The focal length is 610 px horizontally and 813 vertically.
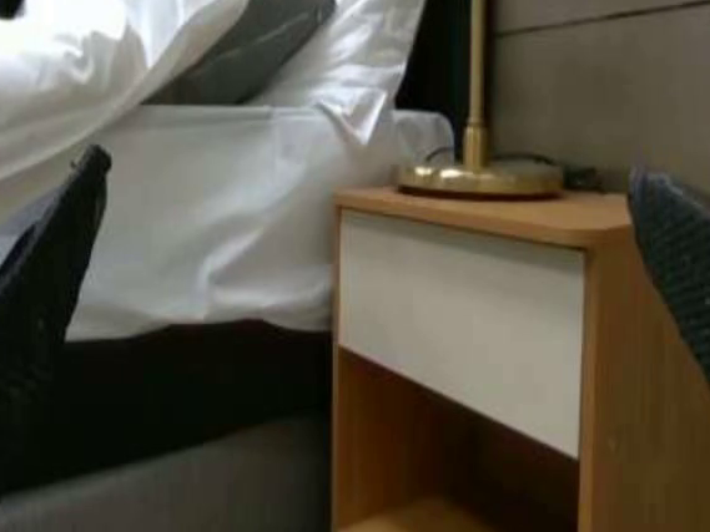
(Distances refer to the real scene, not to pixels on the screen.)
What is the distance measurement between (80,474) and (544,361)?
0.56m

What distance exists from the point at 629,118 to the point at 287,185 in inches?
18.47

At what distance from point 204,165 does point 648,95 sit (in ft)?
1.93

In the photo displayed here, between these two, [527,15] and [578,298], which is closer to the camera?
[578,298]

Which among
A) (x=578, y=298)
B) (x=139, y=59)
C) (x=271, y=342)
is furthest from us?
(x=271, y=342)

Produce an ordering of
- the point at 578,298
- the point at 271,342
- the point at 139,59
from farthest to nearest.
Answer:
the point at 271,342 → the point at 139,59 → the point at 578,298

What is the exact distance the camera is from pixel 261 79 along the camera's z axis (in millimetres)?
978

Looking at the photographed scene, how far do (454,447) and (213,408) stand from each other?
402 millimetres

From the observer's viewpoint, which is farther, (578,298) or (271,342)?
(271,342)

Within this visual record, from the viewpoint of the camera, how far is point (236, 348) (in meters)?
0.85

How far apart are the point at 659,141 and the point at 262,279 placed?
0.54 meters

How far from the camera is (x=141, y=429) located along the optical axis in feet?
2.59

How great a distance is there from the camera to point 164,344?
785 mm

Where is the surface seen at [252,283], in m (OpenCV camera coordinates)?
(-0.138, 0.017, 0.813)

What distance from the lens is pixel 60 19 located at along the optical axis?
67.0 cm

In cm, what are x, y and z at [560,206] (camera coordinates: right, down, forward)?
(23.7, -5.3, 71.7)

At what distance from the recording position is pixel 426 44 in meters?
1.10

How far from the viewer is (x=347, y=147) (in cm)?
87.3

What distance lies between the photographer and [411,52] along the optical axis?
1.11m

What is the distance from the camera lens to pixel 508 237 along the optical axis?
612mm

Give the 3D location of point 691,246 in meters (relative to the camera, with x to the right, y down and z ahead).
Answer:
(0.057, -0.003, 0.106)

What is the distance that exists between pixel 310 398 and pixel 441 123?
0.40m

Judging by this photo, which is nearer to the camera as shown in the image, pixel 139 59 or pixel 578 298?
pixel 578 298
